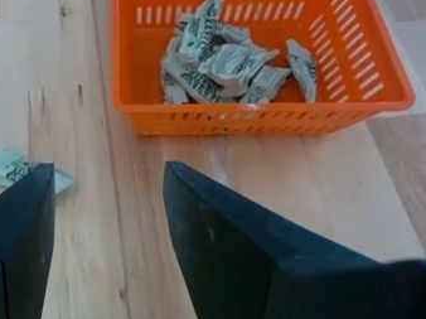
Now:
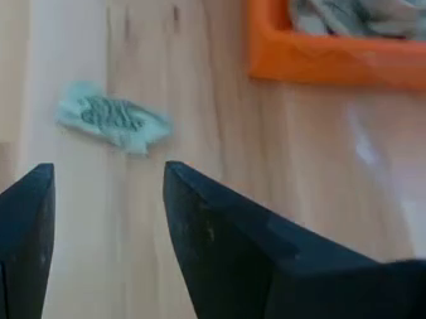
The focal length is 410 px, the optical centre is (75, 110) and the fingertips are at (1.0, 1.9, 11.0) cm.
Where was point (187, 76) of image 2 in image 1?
[89, 138]
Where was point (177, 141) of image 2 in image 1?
[81, 189]
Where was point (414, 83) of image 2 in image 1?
[252, 132]
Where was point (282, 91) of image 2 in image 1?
[161, 144]
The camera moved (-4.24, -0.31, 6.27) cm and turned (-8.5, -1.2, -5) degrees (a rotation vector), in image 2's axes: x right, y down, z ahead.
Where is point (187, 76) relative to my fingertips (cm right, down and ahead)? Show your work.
Match in image 1: (89, 138)
Lens distortion: small
Corrected for the turn = (89, 138) rotated by (8.5, 1.2, 5) degrees = (98, 79)
Parallax in x = 98 - 187 = -89 px
Pixels from centre = 98 - 75 = 23 px
Depth = (focal length * move right - pixels from centre * move ahead) / parallax = (410 * (-4.24) - 23 * 6.27) / (-89) = (-1738.4 - 144.21) / (-89) = -1882.61 / (-89) = 21.2 cm
Right of the camera = (x - centre x) * depth / focal length = (187 - 75) * 21.2 / 410 = 5.8 cm
Down from the camera = (y - centre y) * depth / focal length = (76 - 110) * 21.2 / 410 = -1.8 cm
Offset = (right, down, depth) - fingertips = (5.8, -1.8, 21.2) - (1.0, 1.9, 11.0) = (4.8, -3.7, 10.2) cm
Would closing now pinch that exact spot? no
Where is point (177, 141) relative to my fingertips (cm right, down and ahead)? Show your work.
Match in image 1: (81, 189)
Lens distortion: small
Corrected for the turn = (81, 189) rotated by (8.5, 1.2, 5) degrees = (85, 128)
Parallax in x = 85 - 177 = -92 px
Pixels from centre = 85 - 75 = 10 px
Depth = (focal length * move right - pixels from centre * move ahead) / parallax = (410 * (-4.24) - 10 * 6.27) / (-92) = (-1738.4 - 62.7) / (-92) = -1801.1 / (-92) = 19.6 cm
Right of the camera = (x - centre x) * depth / focal length = (177 - 75) * 19.6 / 410 = 4.9 cm
Down from the camera = (y - centre y) * depth / focal length = (141 - 110) * 19.6 / 410 = 1.5 cm
Offset = (right, down, depth) - fingertips = (4.9, 1.5, 19.6) - (1.0, 1.9, 11.0) = (3.9, -0.4, 8.6) cm
Would closing now pinch that exact spot? no
